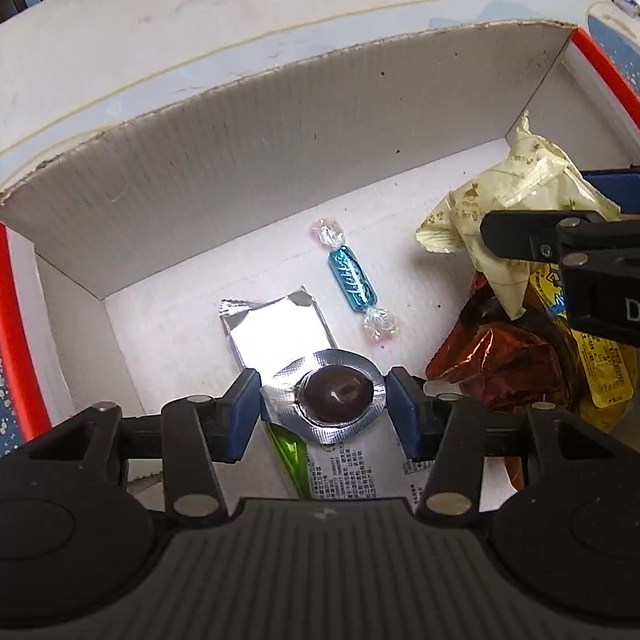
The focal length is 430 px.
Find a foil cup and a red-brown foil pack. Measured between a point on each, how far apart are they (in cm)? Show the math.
Foil cup: pixel (334, 391), depth ≈ 16.3 cm
Red-brown foil pack: pixel (495, 358), depth ≈ 16.7 cm
Offset in the image plane ≈ 6.8 cm
Depth offset = 16.7 - 16.3 = 0.4 cm
Distance = √(offset in the image plane² + depth offset²) = √(6.8² + 0.4²) = 6.8 cm
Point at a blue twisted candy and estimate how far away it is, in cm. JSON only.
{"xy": [354, 284], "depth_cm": 21.8}
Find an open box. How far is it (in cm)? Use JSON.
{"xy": [270, 122], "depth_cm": 15.8}
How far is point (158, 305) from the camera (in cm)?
21.3
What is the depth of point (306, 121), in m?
0.166
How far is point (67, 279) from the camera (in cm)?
17.1
